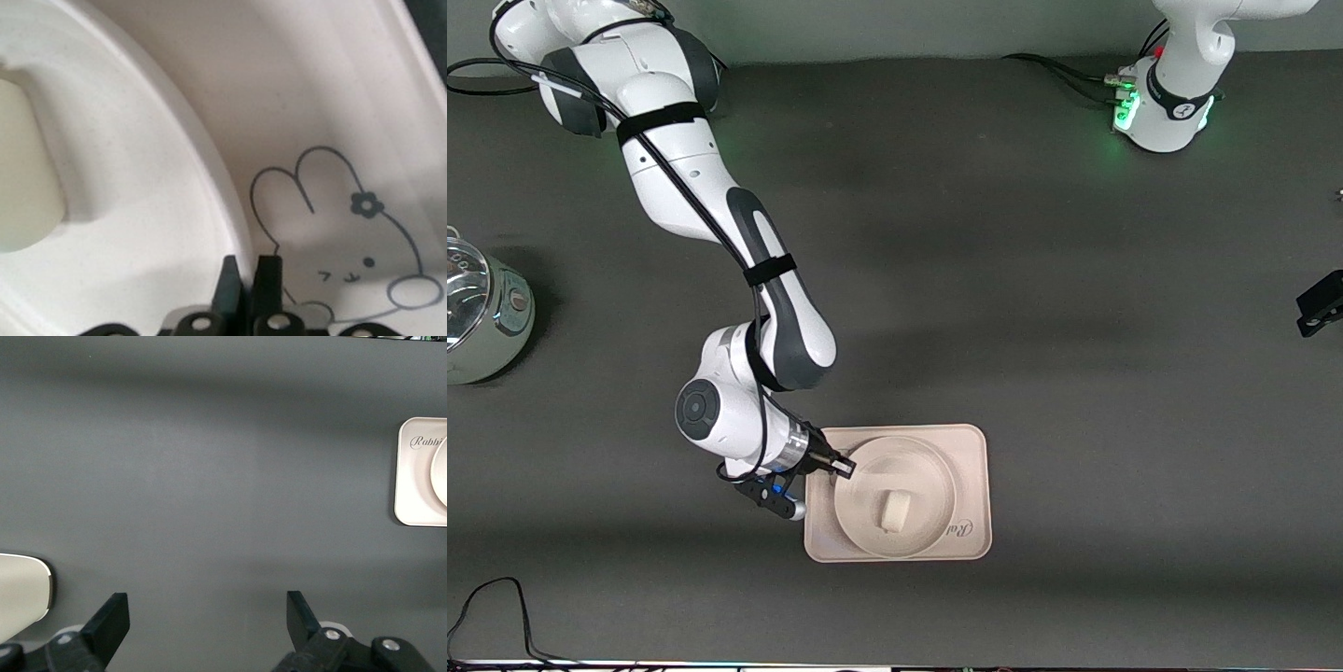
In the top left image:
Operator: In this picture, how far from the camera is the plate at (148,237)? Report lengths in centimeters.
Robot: Roughly 17.7 centimeters.
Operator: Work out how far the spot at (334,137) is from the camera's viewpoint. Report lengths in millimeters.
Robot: Roughly 155 millimeters.
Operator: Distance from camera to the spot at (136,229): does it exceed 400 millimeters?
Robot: No.
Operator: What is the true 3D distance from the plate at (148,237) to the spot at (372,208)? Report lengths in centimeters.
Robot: Roughly 7.5 centimeters.
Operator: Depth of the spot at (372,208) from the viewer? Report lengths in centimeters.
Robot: Roughly 15.7 centimeters.
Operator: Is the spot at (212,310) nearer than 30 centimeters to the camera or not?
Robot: Yes.
